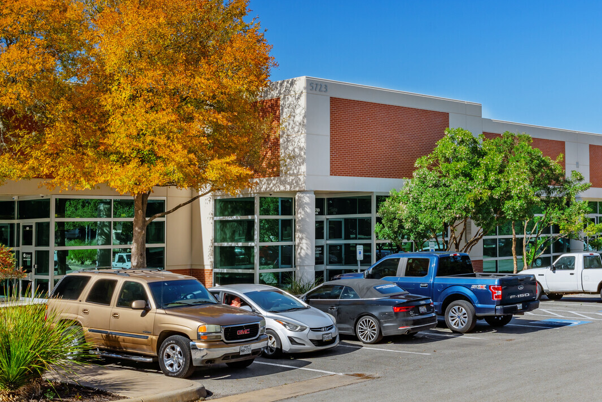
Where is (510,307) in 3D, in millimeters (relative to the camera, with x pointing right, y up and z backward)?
(5012, -2545, -19226)

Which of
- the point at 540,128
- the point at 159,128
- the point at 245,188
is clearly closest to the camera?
the point at 159,128

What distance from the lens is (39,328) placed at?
36.0ft

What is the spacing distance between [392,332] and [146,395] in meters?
7.38

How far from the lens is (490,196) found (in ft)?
84.3

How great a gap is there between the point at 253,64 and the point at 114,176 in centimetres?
508

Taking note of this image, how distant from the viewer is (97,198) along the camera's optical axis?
26.0 m

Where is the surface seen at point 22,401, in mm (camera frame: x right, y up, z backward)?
(-3741, -2697, -10518)

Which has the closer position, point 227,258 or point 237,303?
point 237,303

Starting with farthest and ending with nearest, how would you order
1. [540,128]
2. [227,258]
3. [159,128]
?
[540,128], [227,258], [159,128]

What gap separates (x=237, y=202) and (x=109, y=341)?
14.4m

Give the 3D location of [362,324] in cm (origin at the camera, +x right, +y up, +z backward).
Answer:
(135, -273, -1763)

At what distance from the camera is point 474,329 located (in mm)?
20105

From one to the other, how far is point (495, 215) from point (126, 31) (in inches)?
526

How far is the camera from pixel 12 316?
10.9m

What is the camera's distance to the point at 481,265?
103 ft

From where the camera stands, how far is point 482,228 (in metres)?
27.3

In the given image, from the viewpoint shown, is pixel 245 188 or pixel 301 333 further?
pixel 245 188

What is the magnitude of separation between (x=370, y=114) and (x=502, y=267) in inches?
392

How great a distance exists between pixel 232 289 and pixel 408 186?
10959 millimetres

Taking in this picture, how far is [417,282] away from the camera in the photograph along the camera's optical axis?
19.9m

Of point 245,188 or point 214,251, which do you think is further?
point 214,251

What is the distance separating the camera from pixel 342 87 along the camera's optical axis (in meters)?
26.6
